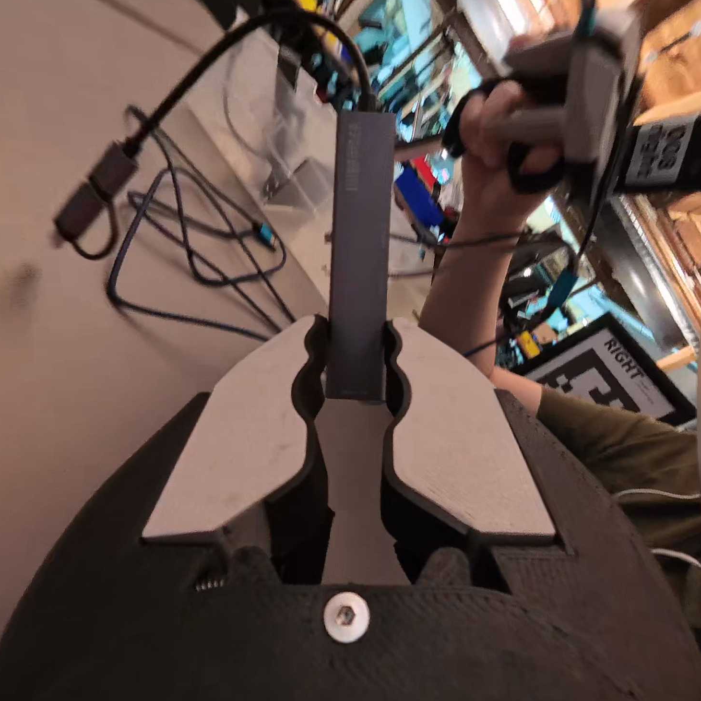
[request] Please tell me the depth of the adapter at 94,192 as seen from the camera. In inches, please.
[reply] 6.4in from the camera.
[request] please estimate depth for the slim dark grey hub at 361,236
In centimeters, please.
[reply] The camera is 14.0cm from the slim dark grey hub at 361,236.
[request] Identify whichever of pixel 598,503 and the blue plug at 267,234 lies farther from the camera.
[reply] The blue plug at 267,234 is further away.
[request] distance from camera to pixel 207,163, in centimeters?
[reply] Around 38.9cm.
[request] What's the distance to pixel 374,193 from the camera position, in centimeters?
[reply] Maybe 13.9cm.
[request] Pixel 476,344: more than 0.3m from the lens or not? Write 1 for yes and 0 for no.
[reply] 1
